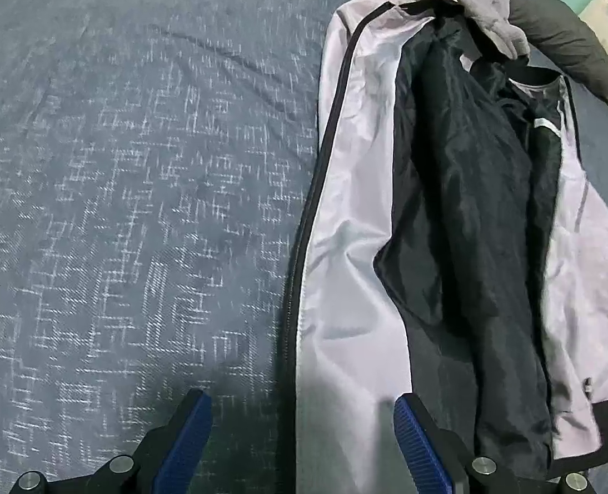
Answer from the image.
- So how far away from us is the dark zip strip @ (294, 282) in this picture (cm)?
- 19.3cm
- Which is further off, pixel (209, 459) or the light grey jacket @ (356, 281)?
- the light grey jacket @ (356, 281)
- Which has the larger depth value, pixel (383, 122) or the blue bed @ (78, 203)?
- pixel (383, 122)
